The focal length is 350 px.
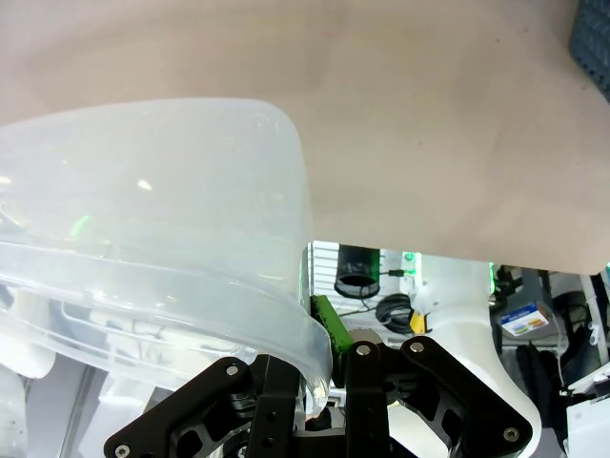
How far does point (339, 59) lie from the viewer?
24.4cm

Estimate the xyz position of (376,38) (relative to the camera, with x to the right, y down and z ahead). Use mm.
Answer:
(52, -147, 226)

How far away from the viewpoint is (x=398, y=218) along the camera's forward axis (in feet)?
1.23

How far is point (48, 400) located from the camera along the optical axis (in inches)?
88.04

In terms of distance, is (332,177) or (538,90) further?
(332,177)

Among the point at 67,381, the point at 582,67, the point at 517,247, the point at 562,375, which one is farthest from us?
the point at 67,381

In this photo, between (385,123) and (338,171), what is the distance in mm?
71

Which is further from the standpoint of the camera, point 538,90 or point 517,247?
point 517,247

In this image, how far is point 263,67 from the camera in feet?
0.84

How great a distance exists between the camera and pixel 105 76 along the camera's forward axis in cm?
27.1

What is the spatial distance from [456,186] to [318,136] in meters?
0.15

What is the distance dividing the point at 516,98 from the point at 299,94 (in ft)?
0.61

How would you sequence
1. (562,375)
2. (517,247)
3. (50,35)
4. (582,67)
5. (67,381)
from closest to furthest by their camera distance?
(582,67)
(50,35)
(517,247)
(562,375)
(67,381)

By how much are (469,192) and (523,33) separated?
17.3 cm

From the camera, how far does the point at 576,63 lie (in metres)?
0.20

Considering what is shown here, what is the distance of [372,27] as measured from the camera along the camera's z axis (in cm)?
21.9

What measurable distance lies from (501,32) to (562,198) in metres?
0.21

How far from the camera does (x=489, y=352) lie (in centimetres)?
43.8

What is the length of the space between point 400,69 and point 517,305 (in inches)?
59.00

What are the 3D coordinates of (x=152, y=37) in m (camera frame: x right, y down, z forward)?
(-0.129, -0.168, 0.239)

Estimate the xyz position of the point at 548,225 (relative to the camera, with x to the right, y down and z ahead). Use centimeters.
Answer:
(29.1, -1.3, 34.3)

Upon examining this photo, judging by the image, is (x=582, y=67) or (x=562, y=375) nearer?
(x=582, y=67)

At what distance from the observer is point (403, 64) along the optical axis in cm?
23.9
